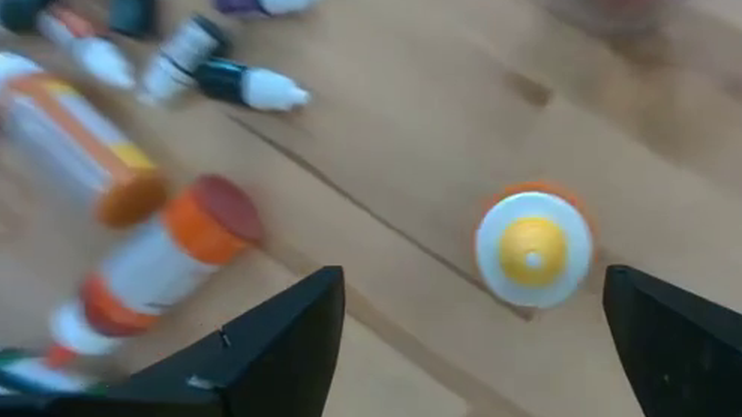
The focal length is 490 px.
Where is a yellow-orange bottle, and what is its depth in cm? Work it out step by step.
Pixel: (80, 150)
Edges: (33, 159), (85, 101)
Size in the image = √((85 - 33)² + (159 - 101)²) = 78 px
Real size ≈ 3.4 cm
Distance from the camera = focal length · real size / size in the image = 490 · 3.4 / 78 = 21.4 cm
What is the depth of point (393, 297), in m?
0.218
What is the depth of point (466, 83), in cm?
21.3
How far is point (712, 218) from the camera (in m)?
0.196
